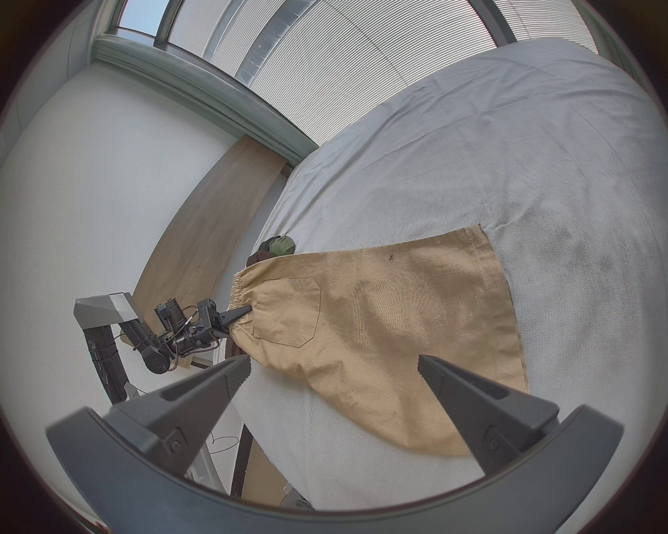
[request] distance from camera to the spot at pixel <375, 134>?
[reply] It's roughly 538 millimeters from the lens.
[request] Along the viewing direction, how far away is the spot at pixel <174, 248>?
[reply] Roughly 745 millimeters from the viewpoint.
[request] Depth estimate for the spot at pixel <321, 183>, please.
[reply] It's about 677 millimeters away.
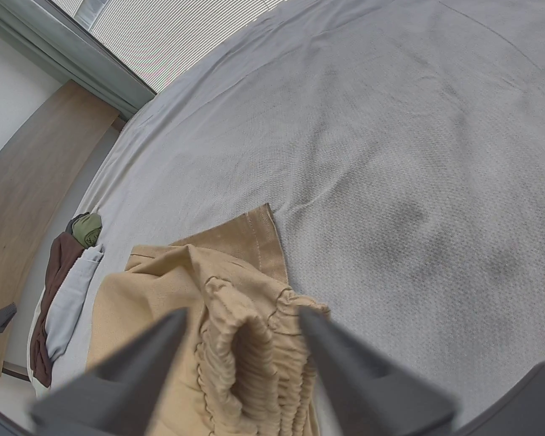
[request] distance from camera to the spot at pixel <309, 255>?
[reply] It's roughly 146 millimeters from the lens.
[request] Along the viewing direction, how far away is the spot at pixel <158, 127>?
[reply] Roughly 524 millimeters from the viewpoint.
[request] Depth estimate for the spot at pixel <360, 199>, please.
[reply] It's about 142 millimeters away.
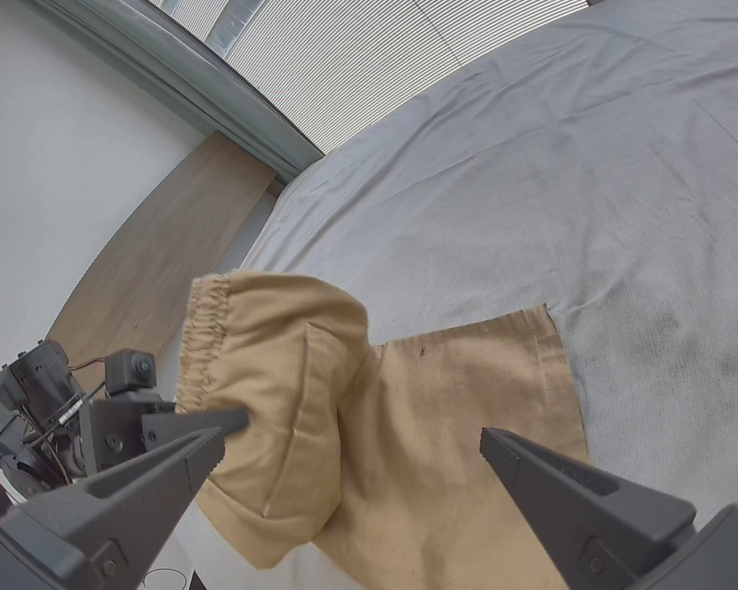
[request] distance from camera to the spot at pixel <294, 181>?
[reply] It's roughly 1270 millimeters from the lens.
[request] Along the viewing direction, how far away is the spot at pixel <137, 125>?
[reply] Roughly 886 millimeters from the viewpoint.
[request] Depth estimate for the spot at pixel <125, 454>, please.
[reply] It's about 115 millimeters away.
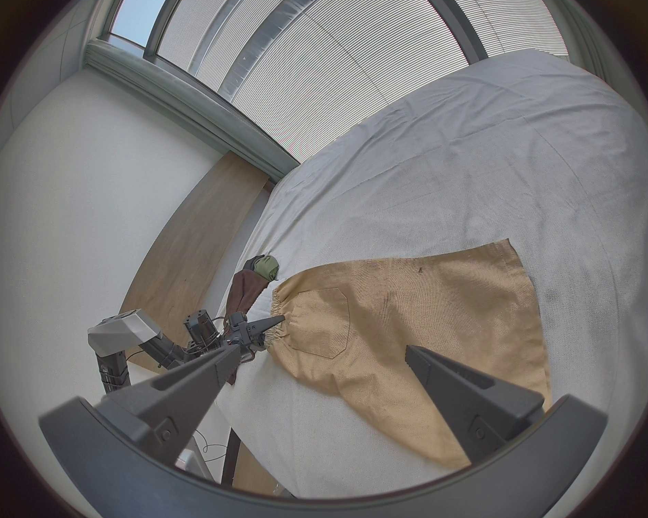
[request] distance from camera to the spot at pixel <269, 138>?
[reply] It's roughly 1135 millimeters from the lens.
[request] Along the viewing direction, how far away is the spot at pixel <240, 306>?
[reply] Roughly 569 millimeters from the viewpoint.
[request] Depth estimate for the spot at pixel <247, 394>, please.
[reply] It's about 390 millimeters away.
